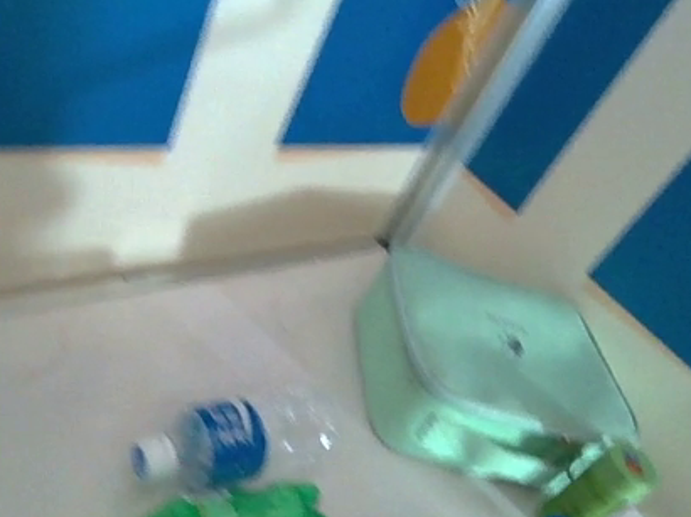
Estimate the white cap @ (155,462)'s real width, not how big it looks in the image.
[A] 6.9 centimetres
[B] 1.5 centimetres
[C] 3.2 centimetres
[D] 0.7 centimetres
C

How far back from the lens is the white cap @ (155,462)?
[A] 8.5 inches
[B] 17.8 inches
B

